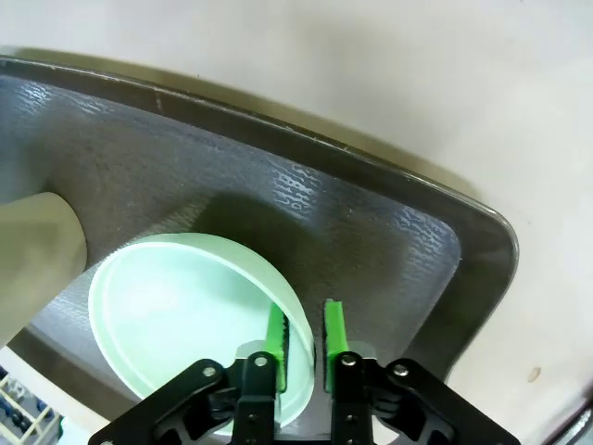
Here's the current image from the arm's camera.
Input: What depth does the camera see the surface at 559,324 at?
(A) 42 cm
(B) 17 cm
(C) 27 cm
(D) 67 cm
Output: (B)
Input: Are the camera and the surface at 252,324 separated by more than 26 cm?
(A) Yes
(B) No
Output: (B)
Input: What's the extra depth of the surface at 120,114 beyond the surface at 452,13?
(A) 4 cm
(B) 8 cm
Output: (A)
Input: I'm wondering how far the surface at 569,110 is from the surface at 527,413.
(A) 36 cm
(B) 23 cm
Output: (B)
